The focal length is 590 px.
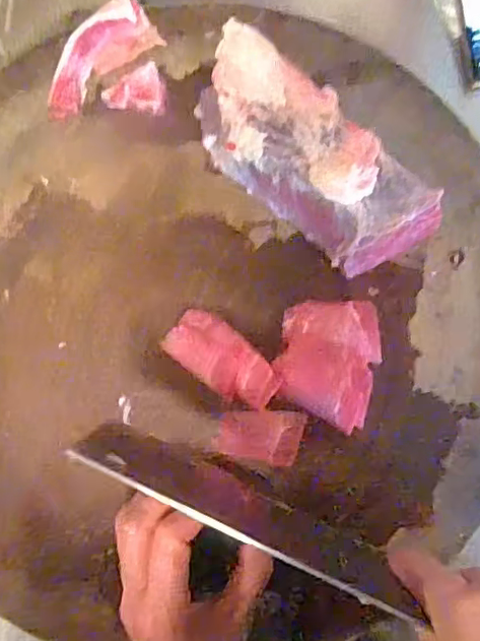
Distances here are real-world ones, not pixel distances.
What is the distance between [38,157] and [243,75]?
0.503 ft

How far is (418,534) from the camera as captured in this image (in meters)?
0.37

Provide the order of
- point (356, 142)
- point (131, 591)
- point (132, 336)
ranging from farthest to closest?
point (132, 336) → point (356, 142) → point (131, 591)

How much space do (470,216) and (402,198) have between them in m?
0.07

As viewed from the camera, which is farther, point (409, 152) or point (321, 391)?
point (409, 152)

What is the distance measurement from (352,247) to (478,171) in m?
0.12

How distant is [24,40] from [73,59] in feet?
0.25

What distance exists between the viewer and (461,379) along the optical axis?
0.38 meters

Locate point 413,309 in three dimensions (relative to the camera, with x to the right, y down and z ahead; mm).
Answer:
(118, -8, 391)

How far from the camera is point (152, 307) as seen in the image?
0.40 m

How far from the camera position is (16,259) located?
1.346 ft

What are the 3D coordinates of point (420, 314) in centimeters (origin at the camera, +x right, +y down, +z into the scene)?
(12.3, -0.4, 39.0)

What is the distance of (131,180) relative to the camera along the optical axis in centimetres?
40.8

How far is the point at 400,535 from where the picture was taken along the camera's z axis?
374 mm

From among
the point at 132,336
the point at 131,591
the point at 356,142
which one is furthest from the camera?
the point at 132,336

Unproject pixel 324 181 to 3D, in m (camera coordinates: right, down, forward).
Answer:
(0.053, -0.087, 0.361)

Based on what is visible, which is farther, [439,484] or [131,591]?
[439,484]

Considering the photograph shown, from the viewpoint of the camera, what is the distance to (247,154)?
1.253 feet

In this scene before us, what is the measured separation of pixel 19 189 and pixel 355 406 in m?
0.27

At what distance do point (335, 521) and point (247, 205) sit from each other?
21.6 cm

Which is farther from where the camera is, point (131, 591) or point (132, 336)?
point (132, 336)

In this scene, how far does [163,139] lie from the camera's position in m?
0.41

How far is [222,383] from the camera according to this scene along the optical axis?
37.0cm
